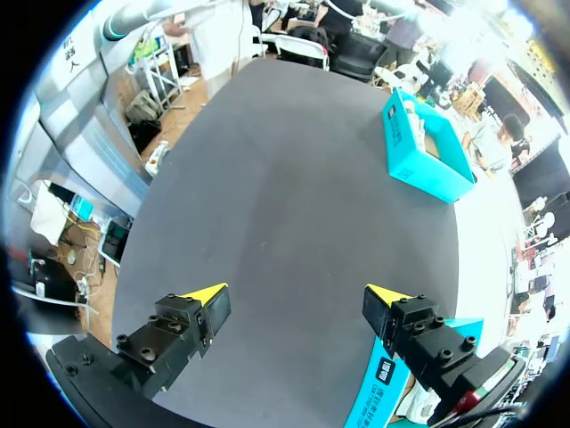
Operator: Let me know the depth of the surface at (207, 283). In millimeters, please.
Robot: Roughly 338 millimeters
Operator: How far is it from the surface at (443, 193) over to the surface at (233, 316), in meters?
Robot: Roughly 0.704 meters
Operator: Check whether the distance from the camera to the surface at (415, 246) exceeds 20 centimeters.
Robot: Yep
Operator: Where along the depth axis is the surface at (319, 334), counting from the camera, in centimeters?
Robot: Roughly 33.6 centimeters
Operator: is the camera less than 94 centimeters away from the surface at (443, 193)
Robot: Yep
